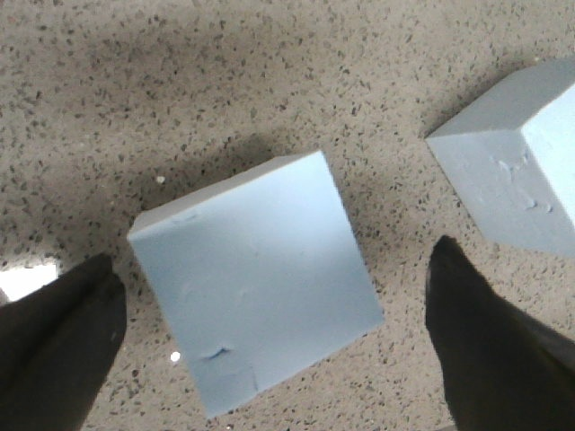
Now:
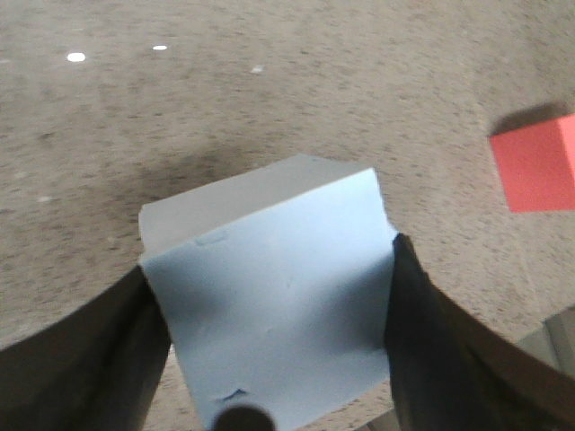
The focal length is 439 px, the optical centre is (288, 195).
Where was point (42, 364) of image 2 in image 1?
on the gripper
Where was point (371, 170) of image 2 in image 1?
moved
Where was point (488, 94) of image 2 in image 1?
out of view
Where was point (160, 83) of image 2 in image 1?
out of view
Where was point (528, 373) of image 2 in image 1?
on the gripper
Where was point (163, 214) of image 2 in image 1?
moved
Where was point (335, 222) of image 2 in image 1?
moved
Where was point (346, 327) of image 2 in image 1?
moved
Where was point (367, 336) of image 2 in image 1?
moved
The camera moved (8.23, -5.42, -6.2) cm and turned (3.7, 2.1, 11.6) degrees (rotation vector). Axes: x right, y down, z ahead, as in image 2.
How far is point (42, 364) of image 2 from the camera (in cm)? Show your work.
Match in image 1: it moves with the camera, so can't triangulate
Depth ≈ 6.8 cm
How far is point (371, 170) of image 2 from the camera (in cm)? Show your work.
Match in image 1: it moved, so can't triangulate
Depth ≈ 10.7 cm
